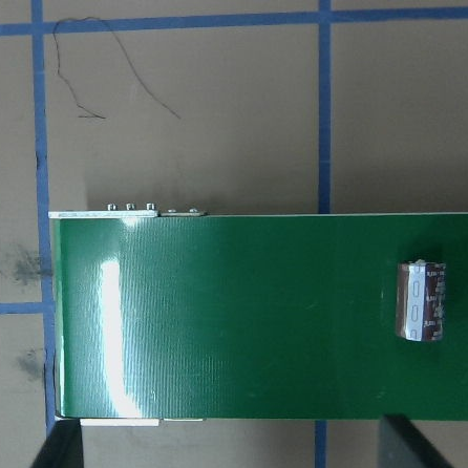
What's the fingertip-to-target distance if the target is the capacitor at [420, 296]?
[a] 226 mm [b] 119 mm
a
